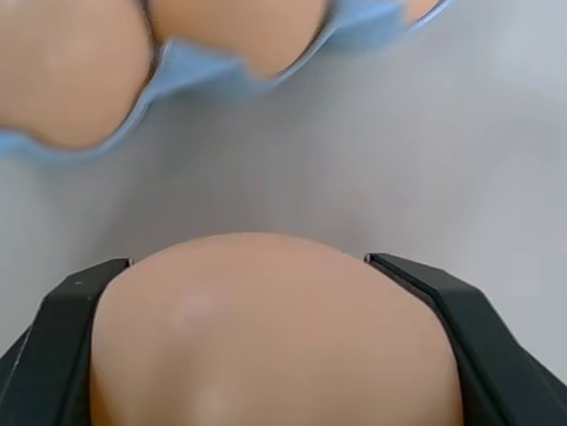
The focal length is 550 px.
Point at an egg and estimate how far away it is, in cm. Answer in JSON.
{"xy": [275, 397], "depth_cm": 6.2}
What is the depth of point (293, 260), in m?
0.073
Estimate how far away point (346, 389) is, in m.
0.062
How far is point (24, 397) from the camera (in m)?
0.061
